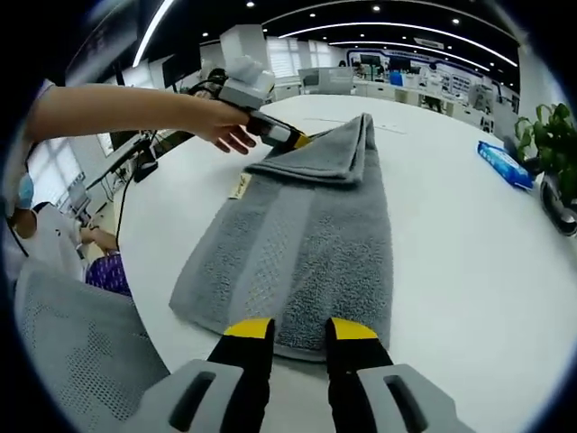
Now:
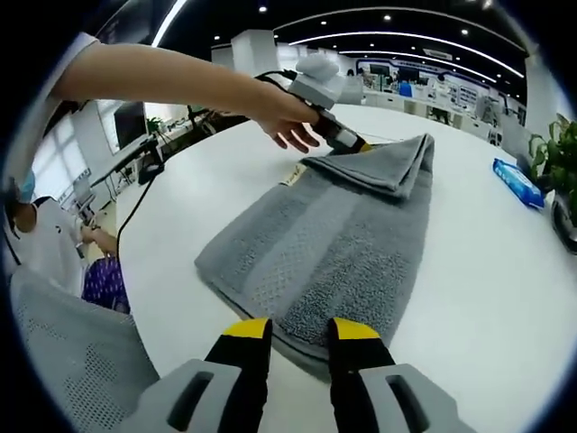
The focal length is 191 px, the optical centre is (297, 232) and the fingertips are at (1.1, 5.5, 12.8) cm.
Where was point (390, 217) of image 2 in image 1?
[350, 204]
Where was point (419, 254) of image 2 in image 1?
[389, 233]
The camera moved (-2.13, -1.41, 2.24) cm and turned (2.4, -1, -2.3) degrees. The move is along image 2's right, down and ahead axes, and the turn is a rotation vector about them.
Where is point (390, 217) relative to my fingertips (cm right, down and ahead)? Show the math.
In image 1: (350, 204)
Lens distortion: too large to triangulate
Depth ≈ 16.9 cm
Right of the camera ≈ 9.0 cm
Down from the camera ≈ -1.4 cm
From the fingertips = (right, down, depth) − fingertips = (9.0, -1.4, 16.9) − (1.1, 5.5, 12.8) = (7.9, -6.9, 4.1) cm
Between the fingers? no
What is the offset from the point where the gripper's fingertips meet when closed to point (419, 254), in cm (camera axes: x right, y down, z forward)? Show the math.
In image 1: (389, 233)
Lens distortion: too large to triangulate
Depth ≈ 13.8 cm
Right of the camera ≈ 10.4 cm
Down from the camera ≈ 1.9 cm
From the fingertips = (right, down, depth) − fingertips = (10.4, 1.9, 13.8) − (1.1, 5.5, 12.8) = (9.3, -3.6, 1.0) cm
Between the fingers? no
